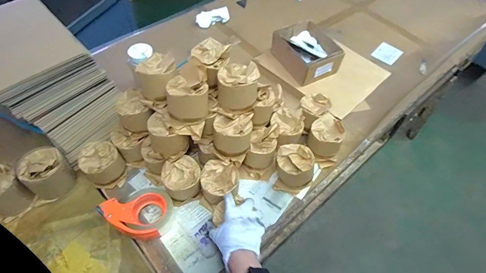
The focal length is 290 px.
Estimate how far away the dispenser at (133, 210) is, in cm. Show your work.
Endpoints: (98, 208), (172, 208)
Physical span ≈ 18.3 cm
Span in pixels = 172 - 98 = 74 px
Distance = focal length * physical span / span in pixels = 290 * 18.3 / 74 = 71.7 cm
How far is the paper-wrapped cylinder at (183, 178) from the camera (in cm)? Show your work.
Endpoints: (182, 155), (182, 202)
Physical span ≈ 12.0 cm
Span in pixels = 202 - 155 = 47 px
Distance = focal length * physical span / span in pixels = 290 * 12.0 / 47 = 74.0 cm
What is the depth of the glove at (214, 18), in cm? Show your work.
Endpoints: (195, 21), (229, 14)
Physical span ≈ 14.3 cm
Span in pixels = sqrt((229 - 195)^2 + (21 - 14)^2) = 35 px
Distance = focal length * physical span / span in pixels = 290 * 14.3 / 35 = 118.5 cm
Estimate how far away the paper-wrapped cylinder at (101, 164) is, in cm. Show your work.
Endpoints: (84, 145), (117, 184)
Physical span ≈ 13.2 cm
Span in pixels = sqrt((117 - 84)^2 + (184 - 145)^2) = 51 px
Distance = focal length * physical span / span in pixels = 290 * 13.2 / 51 = 75.1 cm
